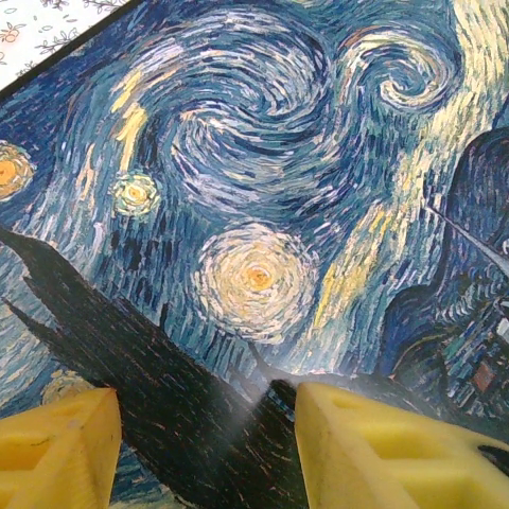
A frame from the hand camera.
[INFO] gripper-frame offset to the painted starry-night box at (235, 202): right 0.8 centimetres, then up 3.6 centimetres, then forward 3.7 centimetres
